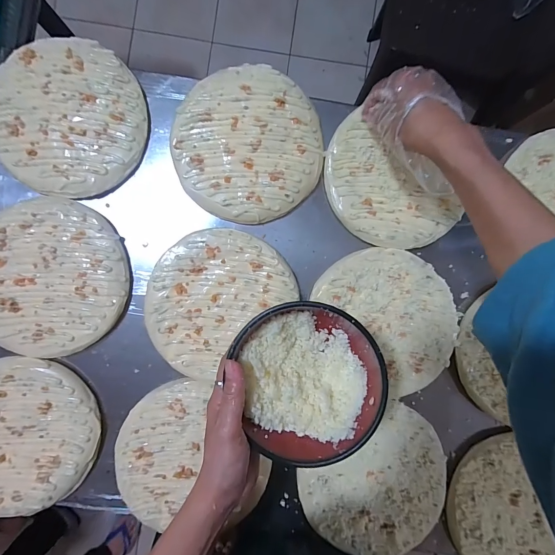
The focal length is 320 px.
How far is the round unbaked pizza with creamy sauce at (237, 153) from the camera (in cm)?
42.1
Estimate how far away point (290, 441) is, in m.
0.275
